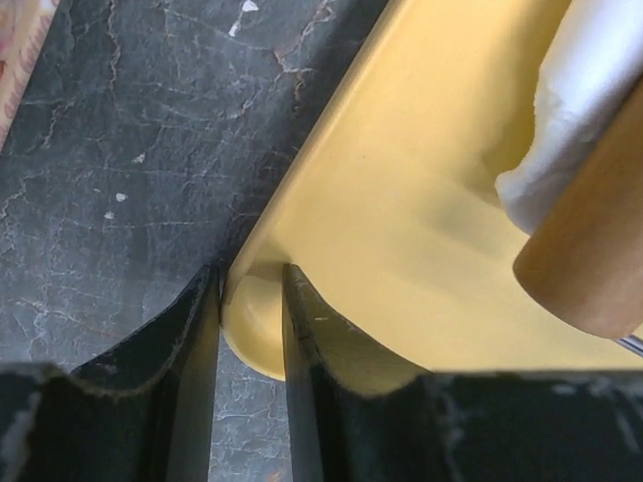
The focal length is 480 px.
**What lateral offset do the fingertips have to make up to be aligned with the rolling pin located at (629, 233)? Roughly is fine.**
8 centimetres to the right.

